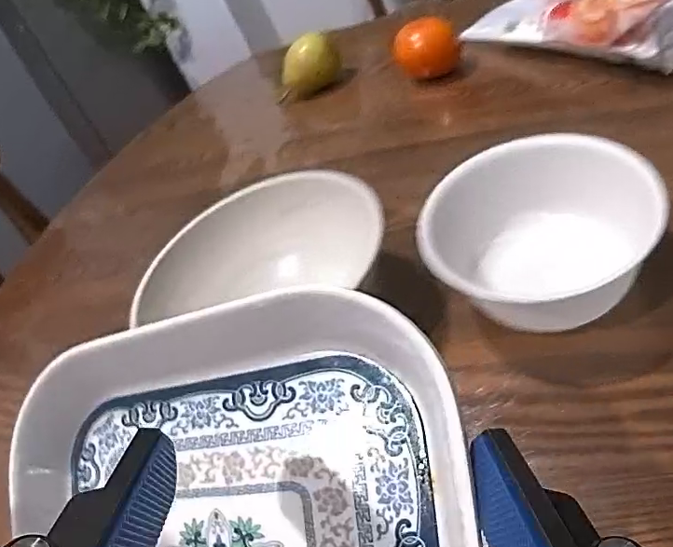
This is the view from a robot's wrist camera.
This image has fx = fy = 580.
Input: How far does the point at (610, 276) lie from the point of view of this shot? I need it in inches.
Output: 7.8 in
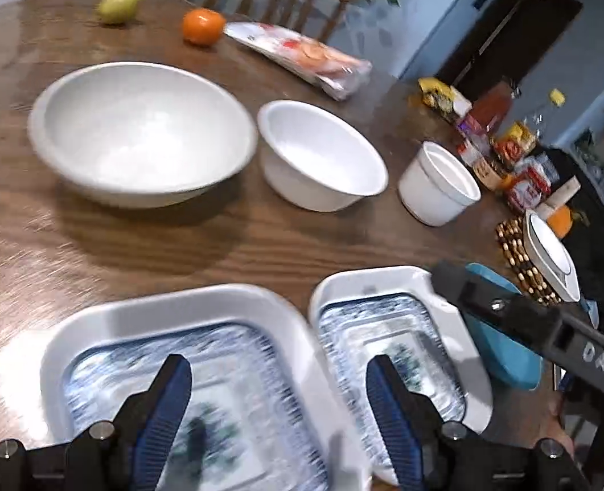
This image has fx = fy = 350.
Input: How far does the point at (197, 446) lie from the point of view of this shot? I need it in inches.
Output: 5.5 in
